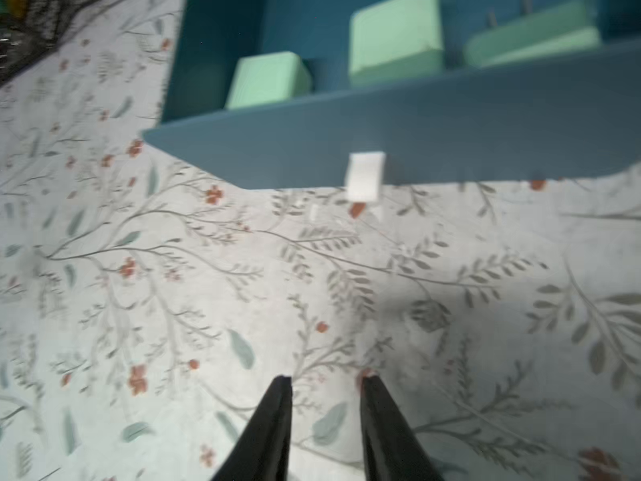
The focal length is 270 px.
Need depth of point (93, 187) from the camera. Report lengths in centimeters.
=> 24.9
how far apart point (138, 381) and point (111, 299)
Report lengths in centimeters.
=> 6.5
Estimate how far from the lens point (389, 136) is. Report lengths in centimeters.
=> 9.4
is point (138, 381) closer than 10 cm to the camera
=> No.
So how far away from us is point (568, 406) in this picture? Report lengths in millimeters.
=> 96
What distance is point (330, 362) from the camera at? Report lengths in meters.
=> 0.135
